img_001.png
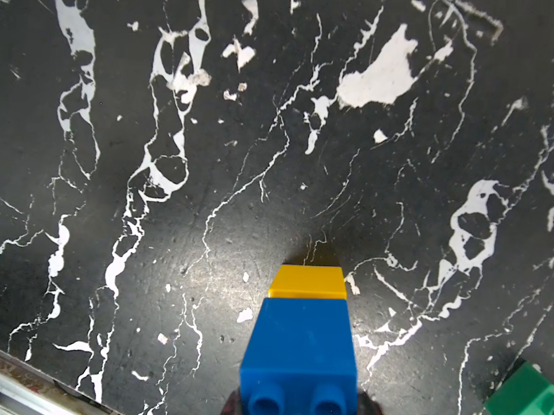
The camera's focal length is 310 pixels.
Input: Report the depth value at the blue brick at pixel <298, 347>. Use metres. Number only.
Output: 0.086
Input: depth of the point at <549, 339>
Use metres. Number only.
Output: 0.137
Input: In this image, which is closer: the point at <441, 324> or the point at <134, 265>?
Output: point at <441, 324>
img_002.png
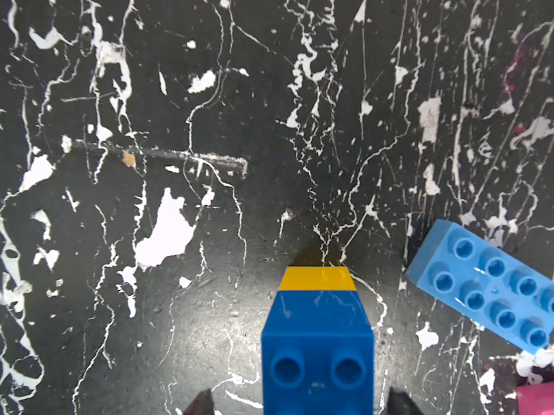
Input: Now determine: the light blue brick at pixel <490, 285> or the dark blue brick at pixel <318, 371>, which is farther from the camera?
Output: light blue brick
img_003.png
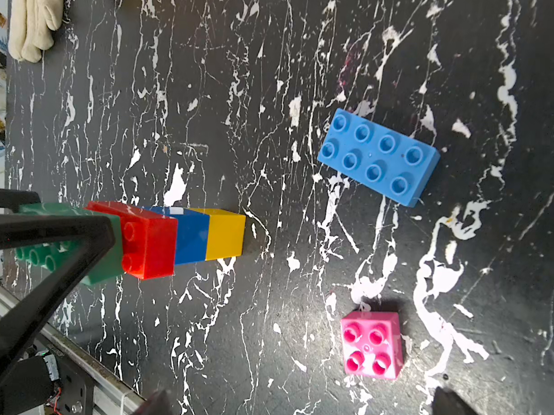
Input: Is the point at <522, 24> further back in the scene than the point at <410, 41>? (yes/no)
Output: No
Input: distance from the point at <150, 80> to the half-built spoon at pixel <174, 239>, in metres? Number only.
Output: 0.217
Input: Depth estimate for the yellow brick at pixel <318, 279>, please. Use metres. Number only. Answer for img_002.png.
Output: 0.131
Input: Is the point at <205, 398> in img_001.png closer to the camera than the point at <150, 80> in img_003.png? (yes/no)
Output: Yes
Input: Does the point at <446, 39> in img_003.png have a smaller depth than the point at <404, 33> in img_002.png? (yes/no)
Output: No
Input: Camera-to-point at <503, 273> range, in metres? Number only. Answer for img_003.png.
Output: 0.146
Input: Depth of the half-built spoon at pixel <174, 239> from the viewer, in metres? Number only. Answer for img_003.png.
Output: 0.178
